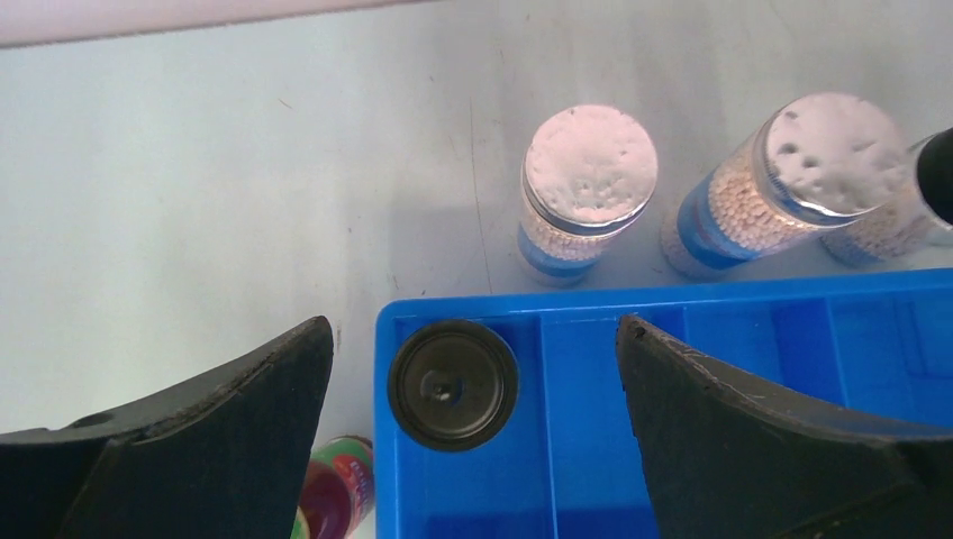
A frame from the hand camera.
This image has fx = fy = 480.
The white-lidded bottle at <815, 171> measures 5.2 cm across.
The black lid at <451, 381> is roughly 6.0 cm across.
Measured along its longest side, the white-lidded bottle at <815, 171> is about 14.5 cm.
